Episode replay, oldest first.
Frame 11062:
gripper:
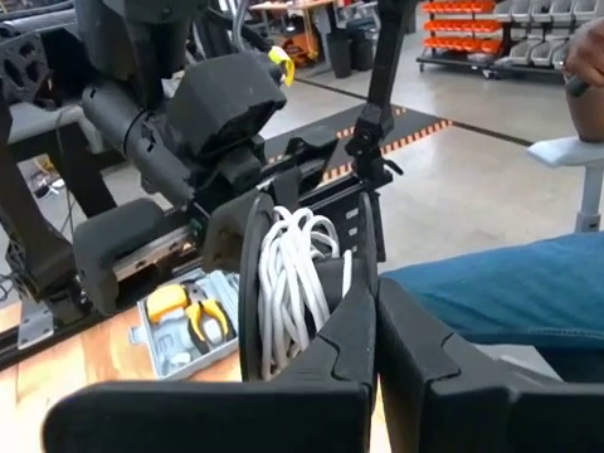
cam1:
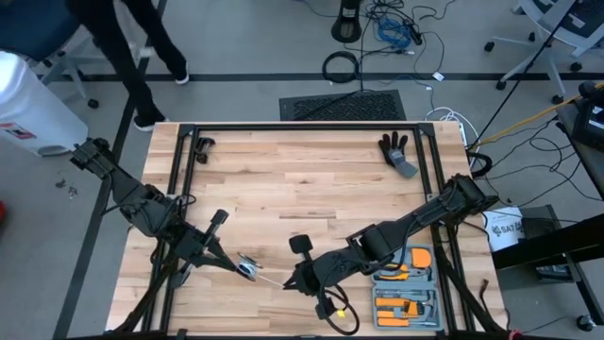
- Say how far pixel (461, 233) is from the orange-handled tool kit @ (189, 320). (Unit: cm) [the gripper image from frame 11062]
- 150 cm.
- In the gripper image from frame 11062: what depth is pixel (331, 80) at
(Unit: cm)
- 445 cm.
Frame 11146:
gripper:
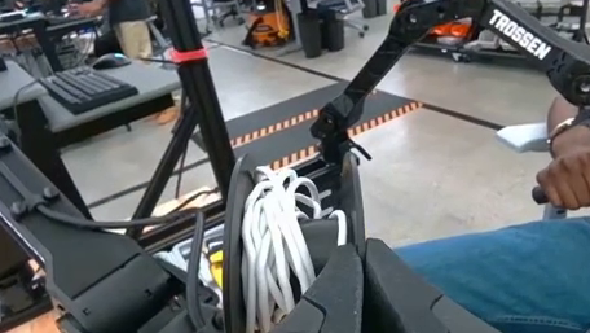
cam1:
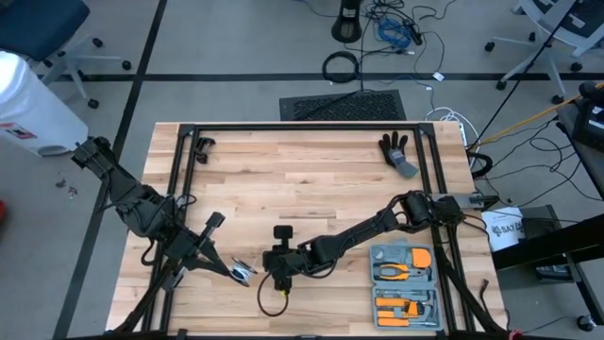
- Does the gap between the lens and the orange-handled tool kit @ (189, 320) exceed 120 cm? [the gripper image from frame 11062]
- No.
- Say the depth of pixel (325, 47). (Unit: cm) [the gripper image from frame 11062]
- 454 cm.
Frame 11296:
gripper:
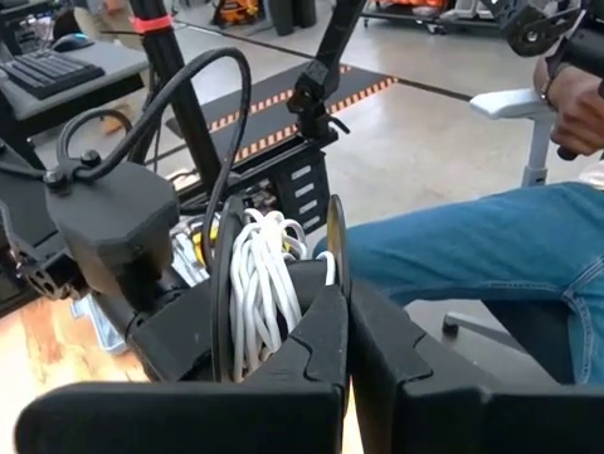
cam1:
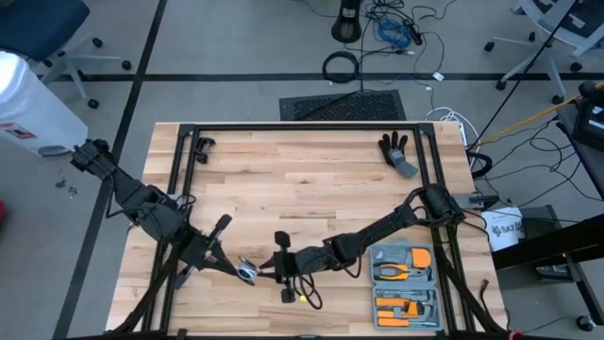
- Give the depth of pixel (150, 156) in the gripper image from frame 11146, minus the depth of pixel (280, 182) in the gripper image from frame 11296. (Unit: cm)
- 231 cm.
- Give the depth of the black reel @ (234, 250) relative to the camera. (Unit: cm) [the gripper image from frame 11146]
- 12 cm.
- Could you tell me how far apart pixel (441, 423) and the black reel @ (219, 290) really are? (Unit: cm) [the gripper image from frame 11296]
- 9 cm.
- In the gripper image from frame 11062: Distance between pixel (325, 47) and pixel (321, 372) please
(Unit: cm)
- 492 cm.
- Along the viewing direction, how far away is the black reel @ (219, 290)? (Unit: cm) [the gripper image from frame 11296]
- 13 cm.
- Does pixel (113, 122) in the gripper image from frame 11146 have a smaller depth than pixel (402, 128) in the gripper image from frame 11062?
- Yes.
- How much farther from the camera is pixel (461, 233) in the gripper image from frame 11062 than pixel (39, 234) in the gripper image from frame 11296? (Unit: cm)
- 153 cm.
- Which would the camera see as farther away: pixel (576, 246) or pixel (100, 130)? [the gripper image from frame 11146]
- Pixel (100, 130).
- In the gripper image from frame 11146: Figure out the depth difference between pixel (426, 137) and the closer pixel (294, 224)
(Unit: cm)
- 242 cm.
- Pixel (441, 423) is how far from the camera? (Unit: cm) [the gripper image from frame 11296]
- 5 cm.
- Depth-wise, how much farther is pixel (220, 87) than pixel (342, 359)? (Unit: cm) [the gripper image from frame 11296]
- 329 cm.
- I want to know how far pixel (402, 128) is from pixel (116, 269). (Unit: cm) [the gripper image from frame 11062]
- 299 cm.
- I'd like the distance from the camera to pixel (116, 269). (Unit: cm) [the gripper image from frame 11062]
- 21 cm.
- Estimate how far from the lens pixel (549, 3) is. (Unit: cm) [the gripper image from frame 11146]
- 290 cm.
